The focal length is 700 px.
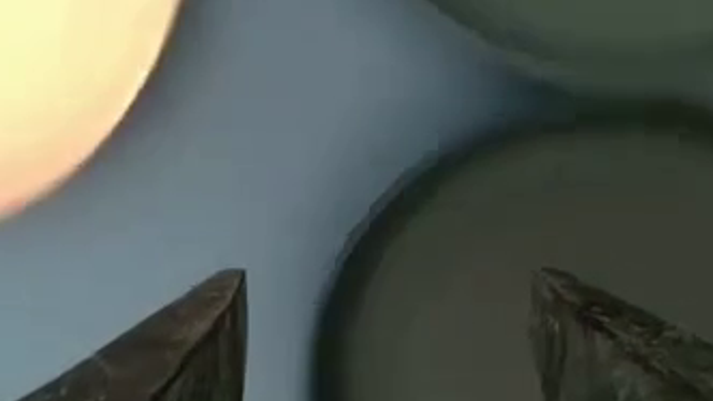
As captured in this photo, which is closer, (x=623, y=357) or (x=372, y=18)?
(x=623, y=357)

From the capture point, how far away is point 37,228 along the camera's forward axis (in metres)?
0.23

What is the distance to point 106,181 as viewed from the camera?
0.23 m

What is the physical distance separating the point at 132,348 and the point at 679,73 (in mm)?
187

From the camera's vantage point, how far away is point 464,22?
0.20 m

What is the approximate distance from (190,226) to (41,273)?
0.06 m

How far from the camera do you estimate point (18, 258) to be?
23.6 centimetres

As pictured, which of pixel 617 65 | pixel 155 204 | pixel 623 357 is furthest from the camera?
pixel 155 204

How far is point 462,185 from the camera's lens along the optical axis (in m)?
0.23

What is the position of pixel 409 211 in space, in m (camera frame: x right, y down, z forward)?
(0.017, 0.003, 0.230)

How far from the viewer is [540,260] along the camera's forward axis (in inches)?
9.36

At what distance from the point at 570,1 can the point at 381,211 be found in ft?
0.29

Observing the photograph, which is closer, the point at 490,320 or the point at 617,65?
the point at 617,65

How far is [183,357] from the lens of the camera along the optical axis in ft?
0.24

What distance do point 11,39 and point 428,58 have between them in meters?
0.13

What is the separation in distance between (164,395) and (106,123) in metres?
0.15

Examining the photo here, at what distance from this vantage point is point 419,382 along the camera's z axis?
0.24 meters

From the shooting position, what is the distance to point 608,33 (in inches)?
8.21

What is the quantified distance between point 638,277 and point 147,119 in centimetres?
17.5

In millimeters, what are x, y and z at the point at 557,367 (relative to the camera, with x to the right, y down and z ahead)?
(29, 24, 103)

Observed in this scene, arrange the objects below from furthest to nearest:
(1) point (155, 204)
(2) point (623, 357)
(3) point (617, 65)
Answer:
(1) point (155, 204) > (3) point (617, 65) > (2) point (623, 357)

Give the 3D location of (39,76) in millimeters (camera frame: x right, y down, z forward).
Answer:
(-98, -38, 210)
